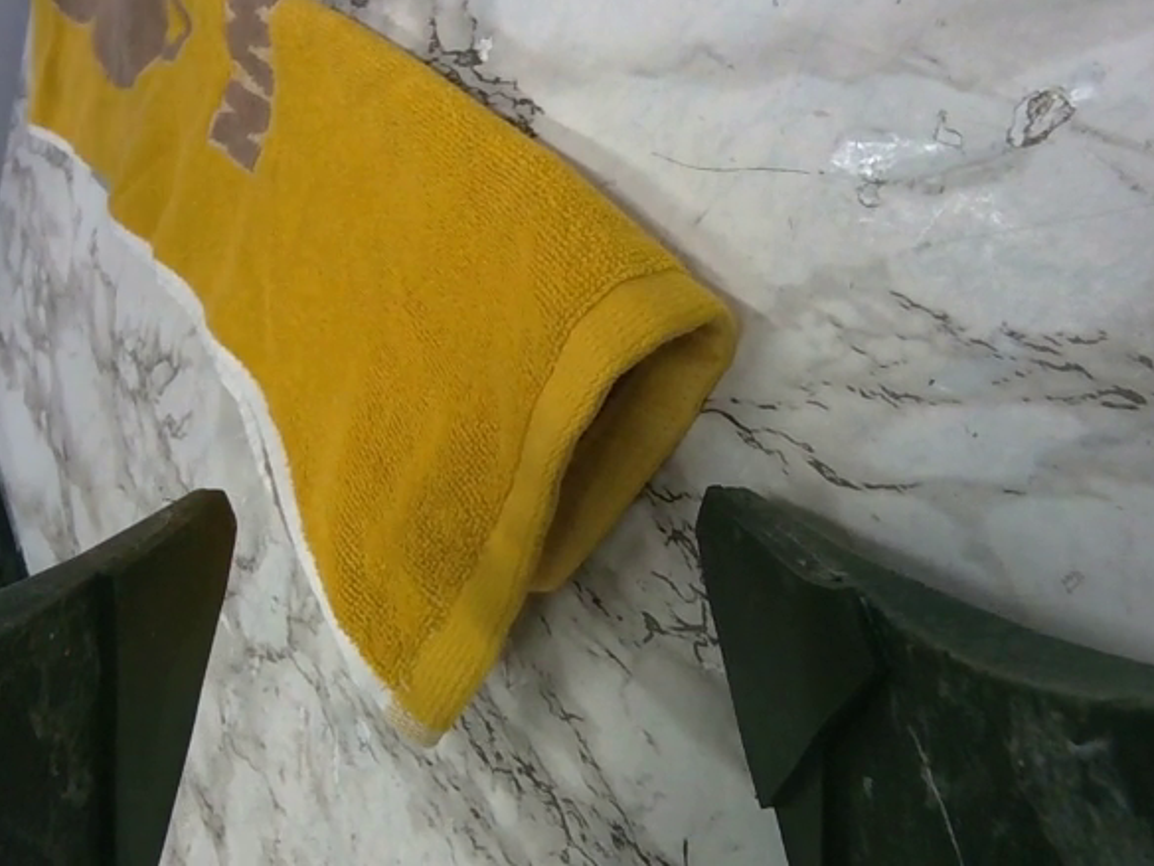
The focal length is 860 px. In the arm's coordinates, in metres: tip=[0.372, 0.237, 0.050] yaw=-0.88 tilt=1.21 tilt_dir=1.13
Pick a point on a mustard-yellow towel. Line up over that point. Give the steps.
Mustard-yellow towel: at (475, 343)
Going straight down, the gripper lands at: (536, 503)
Gap right in the picture ≈ -0.021 m
Gap up in the picture ≈ 0.034 m
Picture right, in the arm's axes = (cos(yaw), sin(yaw)) = (cos(-0.88), sin(-0.88)) = (0.637, -0.771)
Picture up, in the arm's axes = (-sin(yaw), cos(yaw)) = (0.771, 0.637)
Move = gap right × picture right + gap up × picture up = -0.021 × (0.637, -0.771) + 0.034 × (0.771, 0.637) = (0.013, 0.038) m
Target = tip + move = (0.372, 0.237) + (0.013, 0.038) = (0.385, 0.275) m
Distance to move = √(0.013² + 0.038²) = 0.040 m
Lined up to begin with (within 0.02 m)? 0.040 ≥ 0.02, so no
